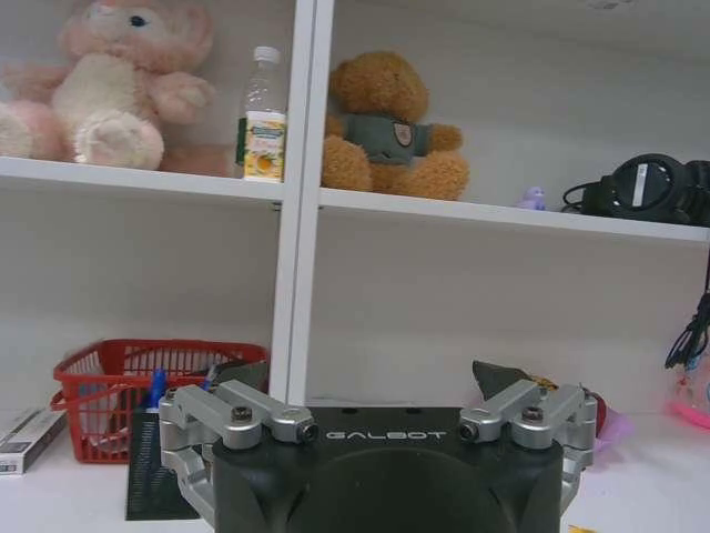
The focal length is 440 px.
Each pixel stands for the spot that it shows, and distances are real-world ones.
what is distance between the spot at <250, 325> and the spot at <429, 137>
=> 15.9 in.
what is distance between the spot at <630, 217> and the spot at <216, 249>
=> 23.7 in.
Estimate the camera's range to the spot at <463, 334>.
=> 30.2 in.
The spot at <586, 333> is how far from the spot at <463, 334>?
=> 9.7 in.
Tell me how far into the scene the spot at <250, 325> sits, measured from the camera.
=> 27.5 in.
